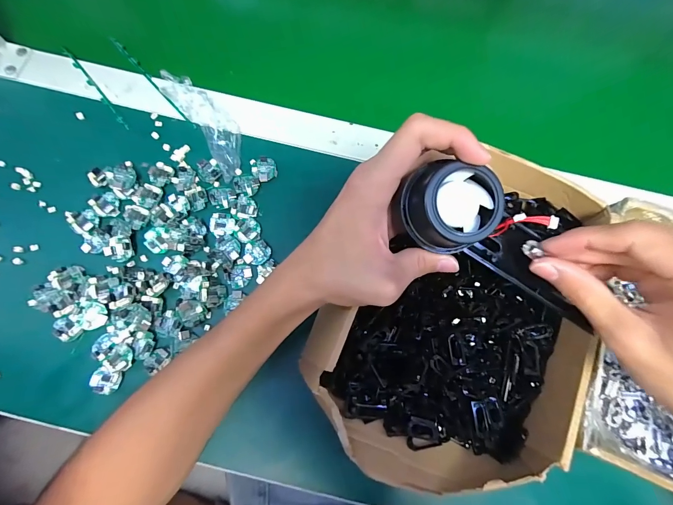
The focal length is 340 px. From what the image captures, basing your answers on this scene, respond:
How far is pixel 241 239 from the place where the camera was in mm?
314

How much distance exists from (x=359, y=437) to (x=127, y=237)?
26.5 centimetres

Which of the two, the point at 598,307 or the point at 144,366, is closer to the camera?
the point at 598,307

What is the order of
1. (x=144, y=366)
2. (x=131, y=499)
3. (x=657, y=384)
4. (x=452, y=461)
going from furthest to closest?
(x=144, y=366) > (x=452, y=461) > (x=131, y=499) > (x=657, y=384)

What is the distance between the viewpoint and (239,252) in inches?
12.30

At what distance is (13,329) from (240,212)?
215 millimetres

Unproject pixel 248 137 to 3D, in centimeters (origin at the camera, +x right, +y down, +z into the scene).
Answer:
(-9.1, -11.9, 34.8)

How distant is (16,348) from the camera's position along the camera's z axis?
0.288m

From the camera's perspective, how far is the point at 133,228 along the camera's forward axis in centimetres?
31.3

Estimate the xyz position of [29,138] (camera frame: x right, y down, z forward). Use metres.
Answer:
(-0.310, -0.116, 0.341)

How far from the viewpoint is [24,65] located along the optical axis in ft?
1.180

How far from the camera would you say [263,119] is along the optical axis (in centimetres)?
35.8

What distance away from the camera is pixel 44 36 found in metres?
0.393

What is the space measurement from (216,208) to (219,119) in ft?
0.320

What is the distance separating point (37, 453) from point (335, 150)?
0.502 m

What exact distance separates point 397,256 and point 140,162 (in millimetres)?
280

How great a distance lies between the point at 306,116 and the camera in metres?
0.363

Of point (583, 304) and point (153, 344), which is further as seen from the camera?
point (153, 344)

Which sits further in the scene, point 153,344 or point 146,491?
point 153,344

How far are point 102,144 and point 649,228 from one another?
434mm

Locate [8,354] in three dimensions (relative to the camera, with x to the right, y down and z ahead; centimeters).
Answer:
(-28.1, 8.7, 28.9)

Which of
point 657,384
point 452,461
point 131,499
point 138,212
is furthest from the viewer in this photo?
point 138,212

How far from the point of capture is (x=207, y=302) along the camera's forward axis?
0.962 feet
